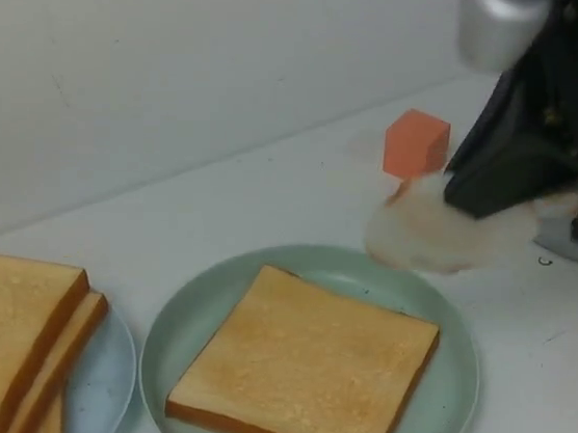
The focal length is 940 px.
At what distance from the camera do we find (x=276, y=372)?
0.507 m

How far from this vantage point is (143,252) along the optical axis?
614mm

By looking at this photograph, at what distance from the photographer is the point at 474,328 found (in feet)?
1.845

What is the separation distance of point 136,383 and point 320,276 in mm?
133

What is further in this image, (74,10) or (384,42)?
(384,42)

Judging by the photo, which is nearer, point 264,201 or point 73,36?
point 73,36

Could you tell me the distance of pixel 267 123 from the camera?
0.698m

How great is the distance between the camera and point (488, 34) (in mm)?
268

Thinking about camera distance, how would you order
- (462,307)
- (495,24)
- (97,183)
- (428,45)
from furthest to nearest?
(428,45) → (97,183) → (462,307) → (495,24)

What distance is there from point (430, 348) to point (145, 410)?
0.162 metres

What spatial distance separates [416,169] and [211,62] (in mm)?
160

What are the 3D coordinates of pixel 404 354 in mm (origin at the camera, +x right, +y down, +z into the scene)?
(64, 77, 516)

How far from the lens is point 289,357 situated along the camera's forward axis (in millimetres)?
515

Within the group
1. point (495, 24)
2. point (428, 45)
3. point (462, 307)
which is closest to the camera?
point (495, 24)

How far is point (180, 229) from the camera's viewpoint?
24.91 inches

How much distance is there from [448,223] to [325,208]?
24.6 cm

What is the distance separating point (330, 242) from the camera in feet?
2.043

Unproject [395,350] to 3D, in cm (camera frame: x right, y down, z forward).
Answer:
(5.9, 7.5, 51.8)

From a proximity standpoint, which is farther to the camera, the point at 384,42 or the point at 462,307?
the point at 384,42

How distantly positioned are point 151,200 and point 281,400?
0.216 m

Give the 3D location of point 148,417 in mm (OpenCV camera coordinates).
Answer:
(-76, 109, 510)

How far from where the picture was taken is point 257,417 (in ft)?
1.586

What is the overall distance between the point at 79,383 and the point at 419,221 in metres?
0.223
